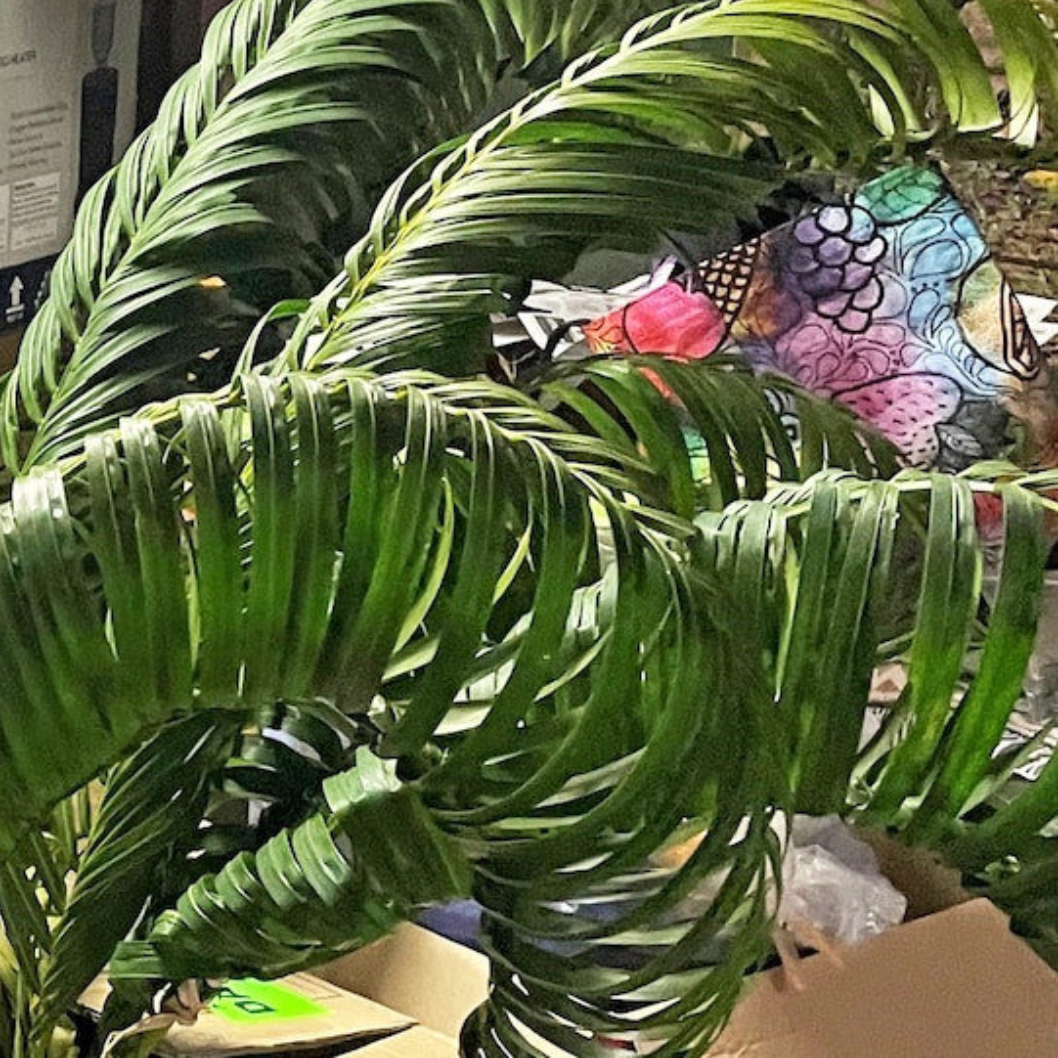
Is the spot at (746,595) nearer the camera than the brown cardboard flap at pixel (417,976), or is it the reverse? Answer in a sentence. -> From the camera's viewpoint, the closer of the spot at (746,595) and the brown cardboard flap at pixel (417,976) is the spot at (746,595).
Between the brown cardboard flap at pixel (417,976) and the crumpled plastic at pixel (836,884), how far is it? Report lengths in m. Answer in a sentence. -> distance from the crumpled plastic at pixel (836,884) to the brown cardboard flap at pixel (417,976) is roughly 0.47 metres
Which one is closer up, the crumpled plastic at pixel (836,884) or the spot at (351,309)? Answer in a sentence. -> In the comparison between the crumpled plastic at pixel (836,884) and the spot at (351,309), the closer to the camera is the spot at (351,309).
Say the depth of the spot at (341,22). Report lengths in m. Use a full sentence. -> The distance from the camera to the spot at (341,22) comes out to 2.59 metres.
Does the gap between the lens and the spot at (503,859) exceed 3.1 metres? Write 1 for yes and 0 for no. -> 0
In three-dimensional space, how far apart are the spot at (746,595) and the spot at (351,309)? Report lengths in m. Answer in a sentence. -> The estimated distance from the spot at (351,309) to the spot at (746,595) is 0.48 metres.
Tell me how far it is between the spot at (503,859) and the spot at (341,22). Report lengths in m. Answer in a sentence. -> The spot at (503,859) and the spot at (341,22) are 0.82 metres apart.
